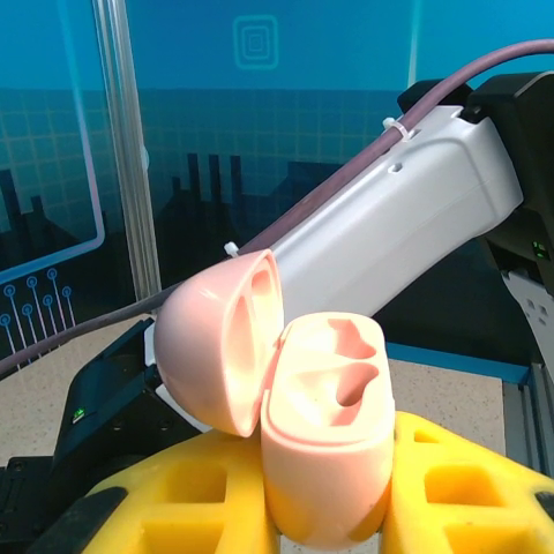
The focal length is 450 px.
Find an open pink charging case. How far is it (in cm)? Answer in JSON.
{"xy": [326, 433], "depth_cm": 6.0}
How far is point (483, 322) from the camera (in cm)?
72.4
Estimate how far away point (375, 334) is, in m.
0.086
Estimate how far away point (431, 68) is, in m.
0.627
